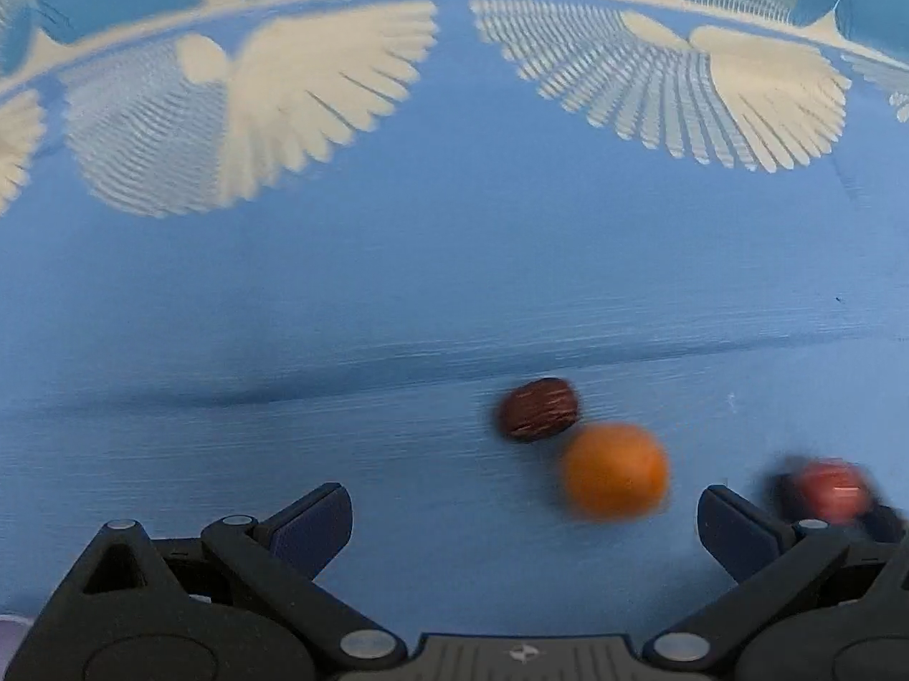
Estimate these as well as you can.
Input: If the red fruit located at <831, 489>'s image x-coordinate (increasing rightward) were mistakenly reported using the dark brown date's, would the value be too large or too small? Return JSON.
Output: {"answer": "too small"}
Input: After rotating the picture a whole turn, is the orange fruit located at <614, 471> on the left or right of the red fruit located at <831, 489>? Return JSON.
Output: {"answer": "left"}
